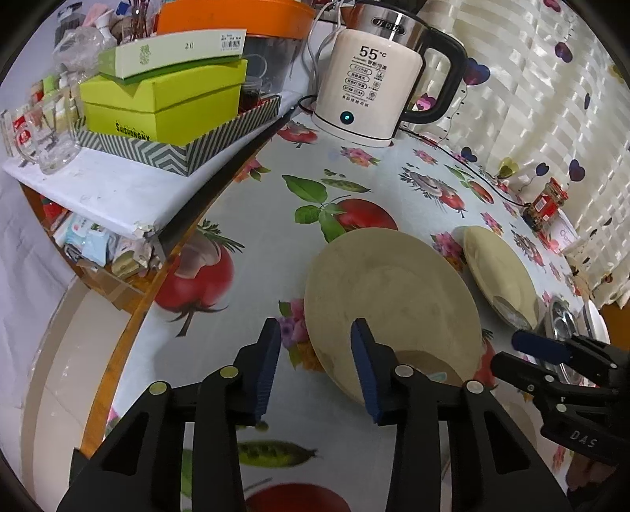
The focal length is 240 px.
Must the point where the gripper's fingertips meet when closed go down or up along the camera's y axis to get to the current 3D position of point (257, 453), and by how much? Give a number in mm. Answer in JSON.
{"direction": "down", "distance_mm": 72}

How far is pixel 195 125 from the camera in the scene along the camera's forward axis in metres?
0.228

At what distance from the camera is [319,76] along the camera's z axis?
423 mm

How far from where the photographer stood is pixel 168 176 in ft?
0.688

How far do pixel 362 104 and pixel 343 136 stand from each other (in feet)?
0.196

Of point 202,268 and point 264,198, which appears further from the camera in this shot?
point 264,198

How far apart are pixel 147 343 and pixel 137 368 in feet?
0.061

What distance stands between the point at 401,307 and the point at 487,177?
55.2cm

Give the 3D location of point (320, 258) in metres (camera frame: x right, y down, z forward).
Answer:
(0.005, -0.004, 0.167)

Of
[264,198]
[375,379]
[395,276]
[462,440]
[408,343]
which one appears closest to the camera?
[462,440]

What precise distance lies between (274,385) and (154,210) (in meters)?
0.178

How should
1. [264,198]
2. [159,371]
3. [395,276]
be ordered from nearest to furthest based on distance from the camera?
[159,371] → [395,276] → [264,198]

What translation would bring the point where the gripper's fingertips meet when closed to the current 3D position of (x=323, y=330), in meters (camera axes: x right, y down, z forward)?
(0.006, 0.005, 0.013)

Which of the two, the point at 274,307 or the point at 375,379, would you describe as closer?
the point at 375,379

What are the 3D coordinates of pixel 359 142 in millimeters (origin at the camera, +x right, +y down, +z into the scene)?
(71, -188, 335)

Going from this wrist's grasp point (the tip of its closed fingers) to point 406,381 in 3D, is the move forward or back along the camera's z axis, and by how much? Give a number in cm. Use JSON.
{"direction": "back", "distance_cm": 6.1}

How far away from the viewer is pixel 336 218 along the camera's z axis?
0.222 m

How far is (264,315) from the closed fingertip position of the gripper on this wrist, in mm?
39

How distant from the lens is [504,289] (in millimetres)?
225

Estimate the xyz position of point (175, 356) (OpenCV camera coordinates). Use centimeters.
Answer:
(-8.4, 5.6, 12.3)

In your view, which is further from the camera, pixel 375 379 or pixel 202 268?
pixel 202 268

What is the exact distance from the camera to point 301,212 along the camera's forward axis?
215 mm

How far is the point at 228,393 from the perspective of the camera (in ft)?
0.220

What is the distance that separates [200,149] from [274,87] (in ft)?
1.054

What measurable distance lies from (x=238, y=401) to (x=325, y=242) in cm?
15.3

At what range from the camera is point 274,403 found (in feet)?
0.405

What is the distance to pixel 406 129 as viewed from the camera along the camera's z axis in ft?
1.540
